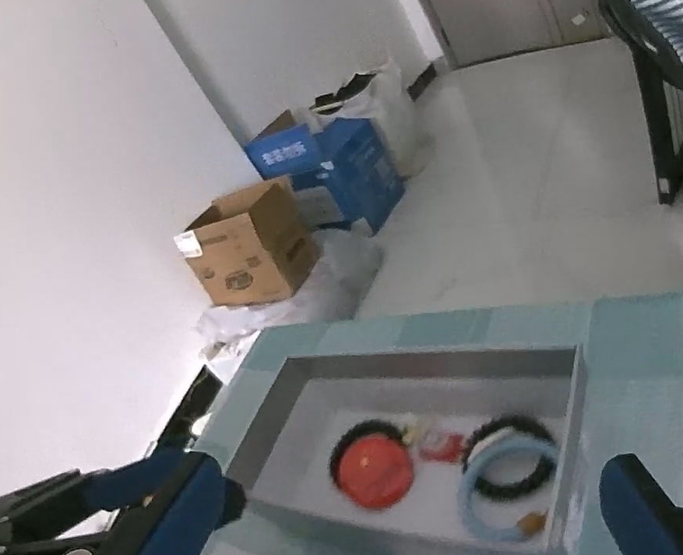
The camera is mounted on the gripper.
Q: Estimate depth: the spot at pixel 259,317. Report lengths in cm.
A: 108.6
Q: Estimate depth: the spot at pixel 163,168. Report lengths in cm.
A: 116.1
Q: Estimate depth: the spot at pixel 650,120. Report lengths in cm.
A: 75.7
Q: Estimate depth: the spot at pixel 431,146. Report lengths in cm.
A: 164.1
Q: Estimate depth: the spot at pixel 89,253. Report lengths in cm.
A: 100.6
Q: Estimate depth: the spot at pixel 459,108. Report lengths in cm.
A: 186.2
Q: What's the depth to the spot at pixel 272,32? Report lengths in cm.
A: 149.2
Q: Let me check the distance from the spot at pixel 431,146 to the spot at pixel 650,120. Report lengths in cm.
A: 93.7
